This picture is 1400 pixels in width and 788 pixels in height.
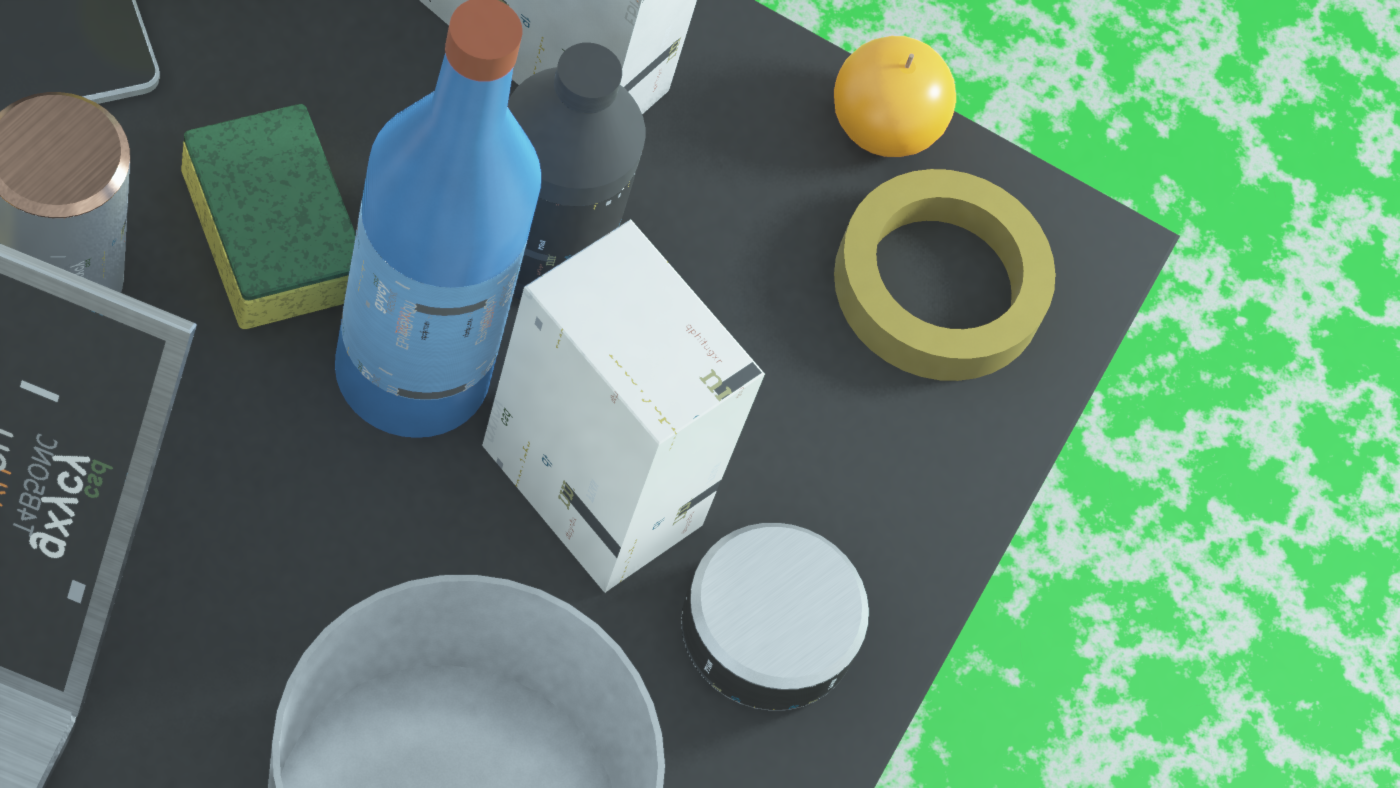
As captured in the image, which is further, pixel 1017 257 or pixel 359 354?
pixel 1017 257

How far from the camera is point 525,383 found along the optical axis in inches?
61.55

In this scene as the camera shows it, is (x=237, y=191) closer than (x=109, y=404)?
No

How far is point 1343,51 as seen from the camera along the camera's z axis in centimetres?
266.5

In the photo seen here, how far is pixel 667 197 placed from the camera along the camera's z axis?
172.9 cm

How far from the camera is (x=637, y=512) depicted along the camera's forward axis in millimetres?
1547

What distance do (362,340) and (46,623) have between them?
197 millimetres

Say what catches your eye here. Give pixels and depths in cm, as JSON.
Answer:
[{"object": "box", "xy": [619, 404], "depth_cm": 149.3}]

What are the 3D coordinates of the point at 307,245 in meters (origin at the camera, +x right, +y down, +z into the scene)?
(-0.189, -0.071, 1.639)

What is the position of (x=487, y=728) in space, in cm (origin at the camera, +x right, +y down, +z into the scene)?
(-9.8, 15.4, 157.6)

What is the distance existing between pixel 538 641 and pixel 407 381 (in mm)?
141

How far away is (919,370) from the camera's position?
170.2 centimetres

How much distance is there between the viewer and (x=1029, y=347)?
1725 millimetres

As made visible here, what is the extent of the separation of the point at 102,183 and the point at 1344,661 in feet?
3.859

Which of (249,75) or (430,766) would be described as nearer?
(430,766)

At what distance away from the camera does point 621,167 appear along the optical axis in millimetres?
1594

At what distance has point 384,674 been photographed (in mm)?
1579

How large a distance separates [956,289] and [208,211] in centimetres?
37.9
